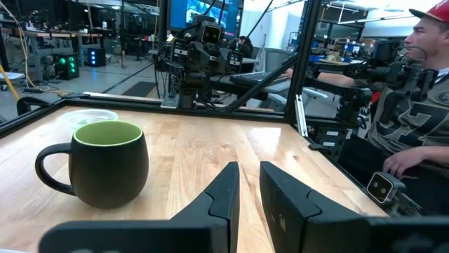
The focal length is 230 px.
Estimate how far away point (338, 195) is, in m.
0.41
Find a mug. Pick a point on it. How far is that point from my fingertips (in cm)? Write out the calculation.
Where the fingertips would meet: at (247, 168), depth ≈ 11.0 cm
Mug: at (106, 151), depth ≈ 27.1 cm
Ahead = object depth - fingertip depth = 27.1 - 11.0 = 16.1 cm
Right of the fingertips ≈ -15.3 cm
Down from the fingertips ≈ 0.8 cm
Total distance = sqrt(ahead^2 + right^2 + down^2) = sqrt(16.1^2 + (-15.3)^2 + 0.8^2) = 22.2 cm
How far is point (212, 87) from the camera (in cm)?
103.7
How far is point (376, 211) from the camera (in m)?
0.39
